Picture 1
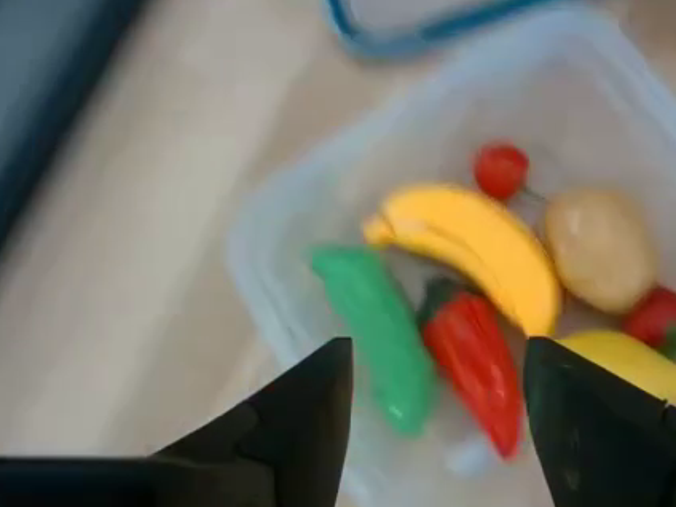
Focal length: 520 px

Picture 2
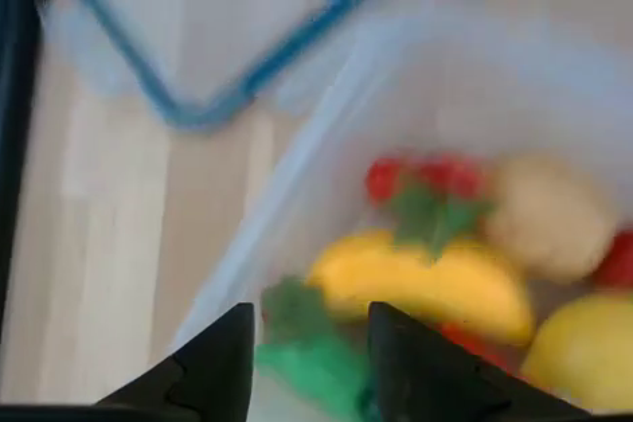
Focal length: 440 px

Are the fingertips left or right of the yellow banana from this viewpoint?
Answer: left
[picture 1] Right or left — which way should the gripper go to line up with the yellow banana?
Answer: right
